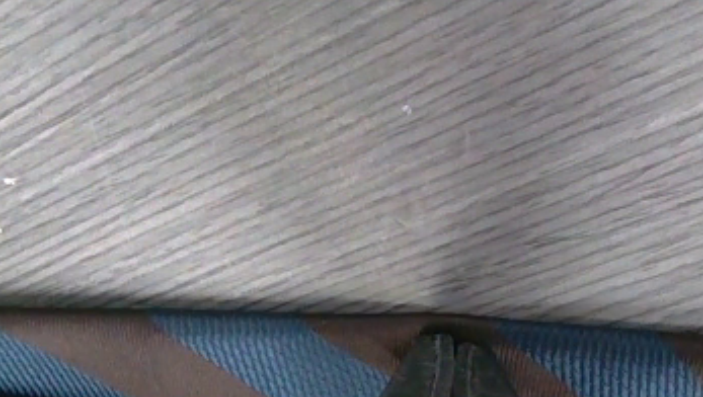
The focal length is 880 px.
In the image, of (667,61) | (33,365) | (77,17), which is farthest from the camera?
(33,365)

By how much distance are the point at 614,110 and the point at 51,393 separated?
0.116 meters

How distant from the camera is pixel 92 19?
137 millimetres

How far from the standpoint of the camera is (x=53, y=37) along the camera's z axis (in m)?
0.140

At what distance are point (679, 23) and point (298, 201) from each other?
0.064 m

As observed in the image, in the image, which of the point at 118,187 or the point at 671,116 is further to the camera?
the point at 118,187

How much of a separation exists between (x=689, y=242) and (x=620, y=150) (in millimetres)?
19

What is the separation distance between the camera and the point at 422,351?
13.7 centimetres

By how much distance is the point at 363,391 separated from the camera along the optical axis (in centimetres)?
15.2

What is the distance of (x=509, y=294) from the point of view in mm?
141

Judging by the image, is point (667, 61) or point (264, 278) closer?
point (667, 61)

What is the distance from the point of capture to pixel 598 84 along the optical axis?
121 millimetres

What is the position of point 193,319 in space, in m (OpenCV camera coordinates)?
(-0.027, 0.022, 0.159)

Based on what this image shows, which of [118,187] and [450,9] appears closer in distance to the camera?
[450,9]

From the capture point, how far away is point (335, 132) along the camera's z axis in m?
0.135

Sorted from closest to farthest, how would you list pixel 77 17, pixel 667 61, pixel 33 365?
pixel 667 61 < pixel 77 17 < pixel 33 365

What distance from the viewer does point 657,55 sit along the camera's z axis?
0.116m

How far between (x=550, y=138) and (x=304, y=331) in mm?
55

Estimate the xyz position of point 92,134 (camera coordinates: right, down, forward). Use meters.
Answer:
(-0.041, -0.010, 0.147)

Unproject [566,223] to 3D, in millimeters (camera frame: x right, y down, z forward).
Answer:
(33, 4, 133)

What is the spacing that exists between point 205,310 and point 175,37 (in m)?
0.050

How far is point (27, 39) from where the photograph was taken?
0.142 m

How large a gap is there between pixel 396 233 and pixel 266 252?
23 mm
